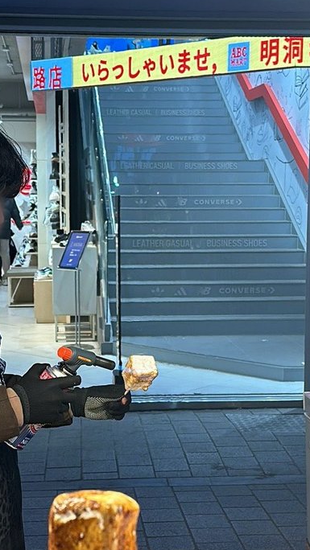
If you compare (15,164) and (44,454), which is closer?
(15,164)

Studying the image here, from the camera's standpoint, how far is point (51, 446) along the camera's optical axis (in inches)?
230

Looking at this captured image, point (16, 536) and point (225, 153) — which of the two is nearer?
point (16, 536)

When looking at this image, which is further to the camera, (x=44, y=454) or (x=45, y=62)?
(x=45, y=62)

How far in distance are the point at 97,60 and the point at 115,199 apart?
1.74m

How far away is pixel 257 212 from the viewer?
36.2 feet

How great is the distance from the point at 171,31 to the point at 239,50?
13.3 feet

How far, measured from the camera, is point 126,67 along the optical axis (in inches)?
402

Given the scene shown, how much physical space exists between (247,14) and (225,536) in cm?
296

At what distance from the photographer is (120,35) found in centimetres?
501

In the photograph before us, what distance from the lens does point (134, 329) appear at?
9.27 meters

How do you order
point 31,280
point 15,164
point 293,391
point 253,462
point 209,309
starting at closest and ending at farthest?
point 15,164 < point 253,462 < point 293,391 < point 209,309 < point 31,280

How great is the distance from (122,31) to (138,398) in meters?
3.12

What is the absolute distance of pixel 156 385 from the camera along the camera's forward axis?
296 inches

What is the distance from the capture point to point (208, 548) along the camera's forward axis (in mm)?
3989

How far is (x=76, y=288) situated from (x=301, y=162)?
10.7 feet

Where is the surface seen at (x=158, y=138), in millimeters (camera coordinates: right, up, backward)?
(43, 2038, -12422)

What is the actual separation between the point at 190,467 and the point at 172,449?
41 cm

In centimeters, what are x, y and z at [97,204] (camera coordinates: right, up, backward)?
(-78, 94, -1100)

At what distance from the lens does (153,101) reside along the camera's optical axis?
13257 millimetres

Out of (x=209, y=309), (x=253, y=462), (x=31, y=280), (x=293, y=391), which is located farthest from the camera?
(x=31, y=280)

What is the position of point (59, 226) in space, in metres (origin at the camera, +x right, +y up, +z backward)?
(-1.39, 0.71, -11.99)

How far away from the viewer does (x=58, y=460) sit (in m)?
5.51
